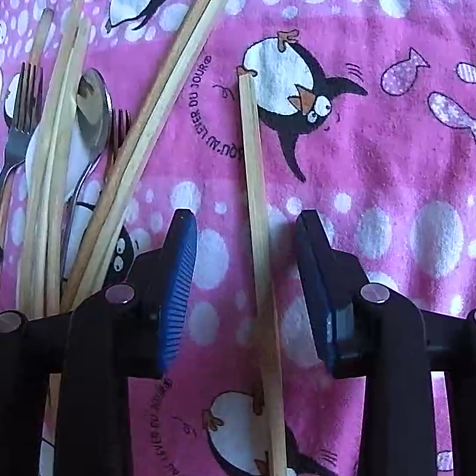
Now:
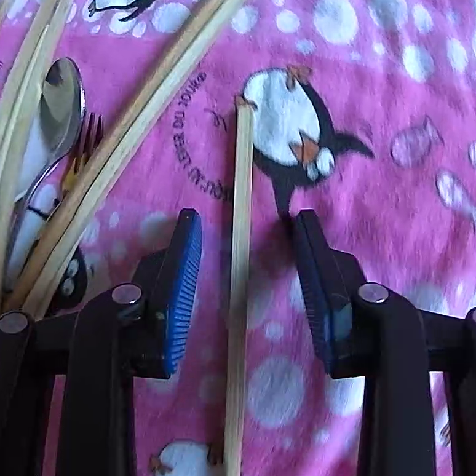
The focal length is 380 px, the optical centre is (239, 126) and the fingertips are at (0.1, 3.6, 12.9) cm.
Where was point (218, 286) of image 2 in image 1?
[243, 235]
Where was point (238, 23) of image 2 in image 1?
[230, 7]
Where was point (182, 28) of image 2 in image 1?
[183, 23]
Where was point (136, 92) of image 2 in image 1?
[152, 85]
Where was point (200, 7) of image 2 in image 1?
[195, 2]
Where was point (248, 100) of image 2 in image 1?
[247, 69]
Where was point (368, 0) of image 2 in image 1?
out of view
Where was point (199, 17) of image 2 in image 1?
[195, 10]
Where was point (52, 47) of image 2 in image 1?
[79, 65]
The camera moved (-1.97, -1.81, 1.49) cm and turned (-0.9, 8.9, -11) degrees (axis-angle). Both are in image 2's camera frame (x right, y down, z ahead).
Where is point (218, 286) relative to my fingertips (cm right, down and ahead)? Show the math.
Same point in image 1: (243, 235)
Lens distortion: too large to triangulate
Estimated depth: about 11.9 cm
Right of the camera: about -0.7 cm
Down from the camera: about 5.3 cm
Offset = (right, down, depth) - fingertips = (-0.7, 5.3, 11.9) - (0.1, 3.6, 12.9) = (-0.8, 1.7, -1.0) cm
Between the fingers? maybe
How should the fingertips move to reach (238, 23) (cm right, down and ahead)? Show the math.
Same point in image 1: (230, 7)
Lens distortion: small
Corrected for the turn = (230, 7) rotated by (0.9, -8.9, 11) degrees = (194, -6)
Parallax in x = 194 - 238 = -44 px
Pixels from centre = 194 - 239 = -45 px
Depth = (focal length * move right - pixels from centre * move ahead) / parallax = (380 * (-1.97) - (-45) * 1.49) / (-44) = (-748.6 - (-67.05)) / (-44) = -681.55 / (-44) = 15.5 cm
Right of the camera = (x - centre x) * depth / focal length = (238 - 239) * 15.5 / 380 = 0.0 cm
Down from the camera = (y - centre y) * depth / focal length = (23 - 126) * 15.5 / 380 = -4.2 cm
Offset = (right, down, depth) - fingertips = (0.0, -4.2, 15.5) - (0.1, 3.6, 12.9) = (-0.1, -7.8, 2.6) cm
Between the fingers? no
